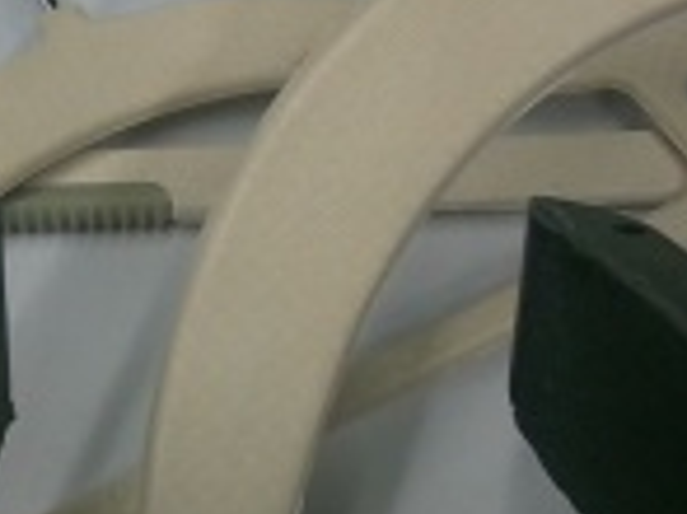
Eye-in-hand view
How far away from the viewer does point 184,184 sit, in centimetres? 14.9 cm
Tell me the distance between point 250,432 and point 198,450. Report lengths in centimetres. 0.5 cm
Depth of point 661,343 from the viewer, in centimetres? 8.2 cm
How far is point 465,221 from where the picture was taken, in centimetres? 15.5 cm
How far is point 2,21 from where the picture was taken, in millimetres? 160 mm
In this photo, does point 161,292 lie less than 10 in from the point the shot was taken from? yes
